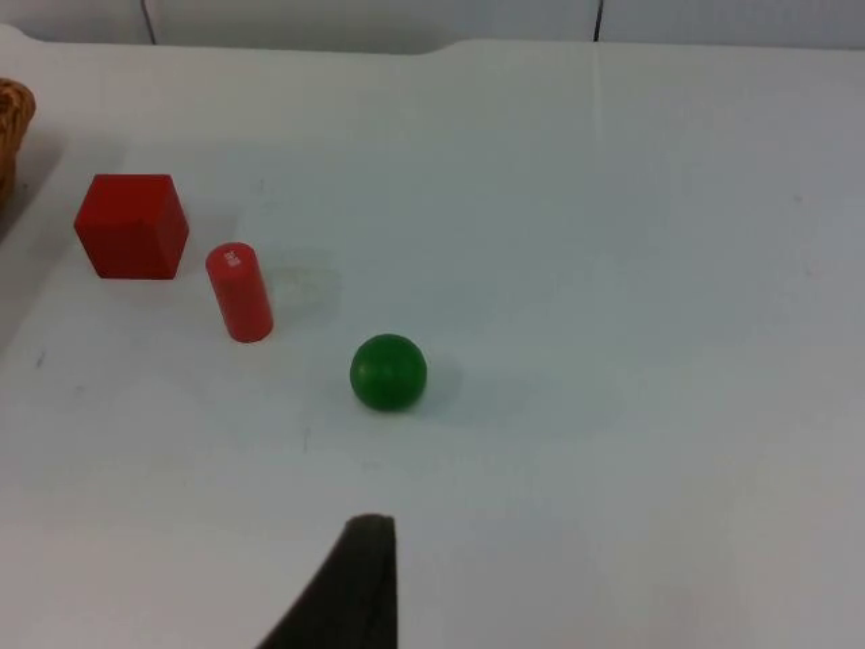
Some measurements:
Any idea how wide the red cube near (130, 222) is? Answer in a sentence.
The width of the red cube near (130, 222) is 0.074 m.
In the real world, how wide is the ball near (388, 365)? Answer in a sentence.
The width across the ball near (388, 365) works out to 0.043 m.
Can the hand, opened 0.06 m, get around the red cylinder near (233, 262)?
yes
Kindly provide the distance between the basket near (22, 111) and the red cylinder near (233, 262). Answer in a sentence.
Taking depth into account, the basket near (22, 111) and the red cylinder near (233, 262) are 0.221 m apart.
